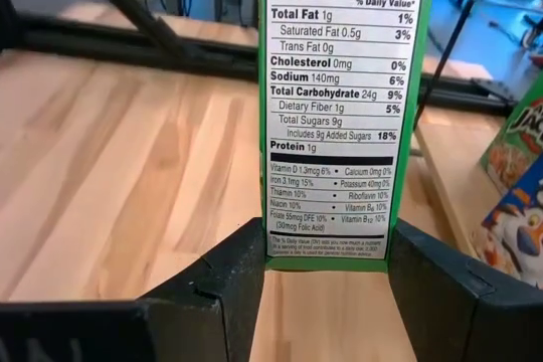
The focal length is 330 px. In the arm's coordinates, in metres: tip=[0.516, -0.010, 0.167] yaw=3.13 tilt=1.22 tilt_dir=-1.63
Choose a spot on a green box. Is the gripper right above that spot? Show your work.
Green box: pixel (342, 45)
Going straight down, the gripper lands at: (333, 233)
Gap right in the image ≈ -0.009 m (as if seen from straight overhead; perspective puts the point's pixel right of the landing spot)
Gap up in the image ≈ 0.011 m
Image right, in the arm's axes = (cos(yaw), sin(yaw)) = (cos(3.13), sin(3.13)) = (-1.000, 0.012)
Image up, in the arm's axes = (-sin(yaw), cos(yaw)) = (-0.012, -1.000)
Move = gap right × image right + gap up × image up = -0.009 × (-1.000, 0.012) + 0.011 × (-0.012, -1.000) = (0.009, -0.011) m
New position = tip + move = (0.516, -0.010) + (0.009, -0.011) = (0.525, -0.021) m
Distance to move = √(0.009² + (-0.011)²) = 0.014 m
Lined up (within 0.02 m)? 0.014 < 0.02, so yes
